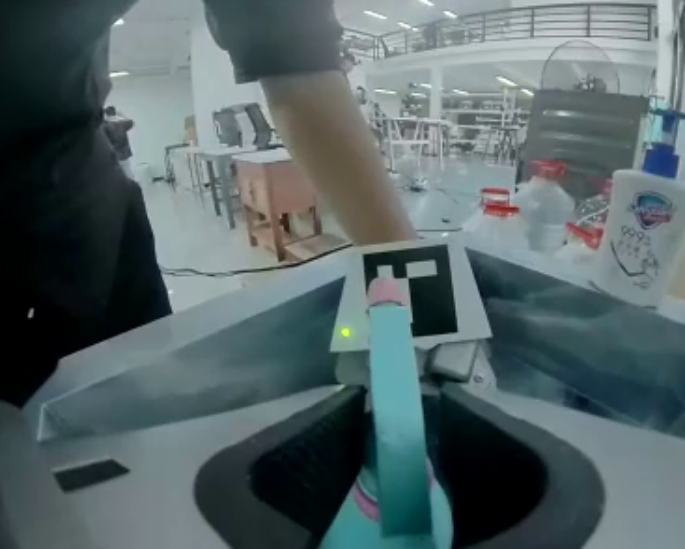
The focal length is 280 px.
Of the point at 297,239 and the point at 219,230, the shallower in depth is the point at 297,239.
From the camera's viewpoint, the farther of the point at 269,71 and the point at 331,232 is the point at 331,232.
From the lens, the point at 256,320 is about two hundred thirty-six millimetres away.
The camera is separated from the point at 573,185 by eight hundred eighty-six millimetres.
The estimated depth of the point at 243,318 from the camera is two hundred thirty-one millimetres.
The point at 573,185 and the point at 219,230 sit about three thousand eighty-three millimetres from each other.
